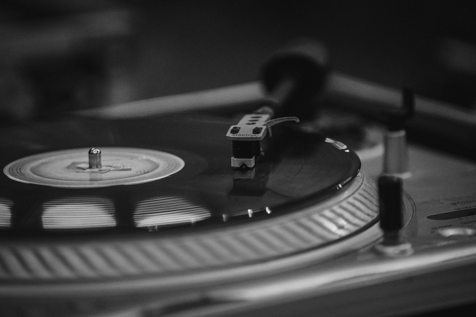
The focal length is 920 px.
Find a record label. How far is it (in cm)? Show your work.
Position in the image: (100, 177)
Edge pixels: (3, 171), (183, 164)
Size in pixels = sqrt((183 - 3)^2 + (171 - 164)^2) = 180 px
Physical size: about 10.2 cm
Distance = focal length * physical size / size in pixels = 920 * 10.2 / 180 = 52.1 cm
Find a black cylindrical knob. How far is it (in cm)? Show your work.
Position in the image: (391, 206)
Edge pixels: (389, 175), (392, 242)
Size in pixels = sqrt((392 - 389)^2 + (242 - 175)^2) = 67 px
Physical size: about 3.0 cm
Distance = focal length * physical size / size in pixels = 920 * 3.0 / 67 = 41.2 cm
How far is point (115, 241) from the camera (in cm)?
39.1
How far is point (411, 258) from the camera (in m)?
0.402
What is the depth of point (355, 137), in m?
0.656
